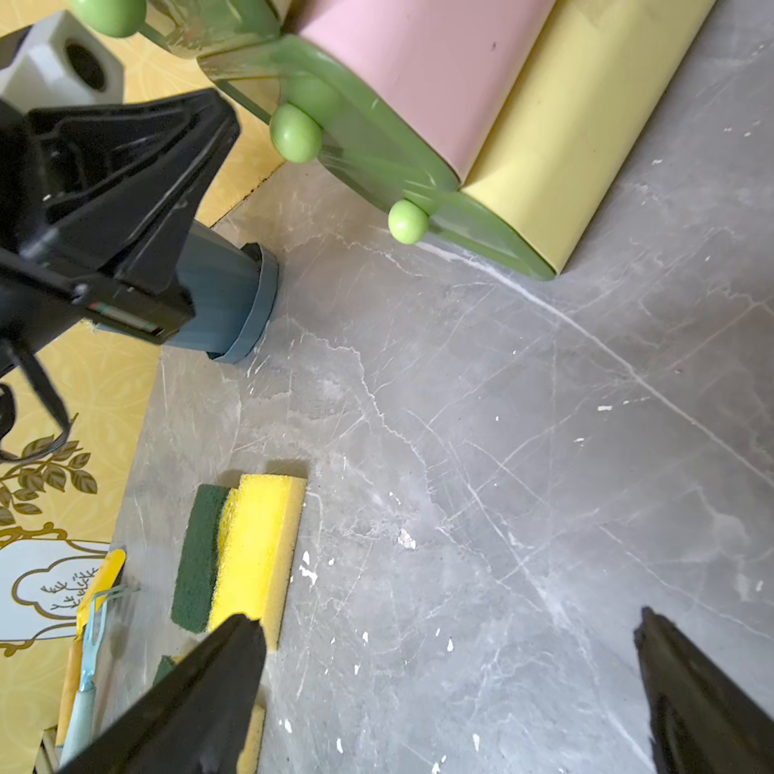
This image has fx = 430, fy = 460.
In the gripper's forward direction, the gap from the tips to the round light green knob at (407, 218) measures 18.8 cm.
The forward offset of the pale sponge at (257, 530) from the gripper's fingertips along the gripper's axis is 18.9 cm.
In the wrist view, the vertical jog that puts the tool tip in line with the round light green knob at (407, 218) is 6.0 cm up.
Taken left-right from the claw, the pale sponge at (257, 530) is located 13.9 cm left.
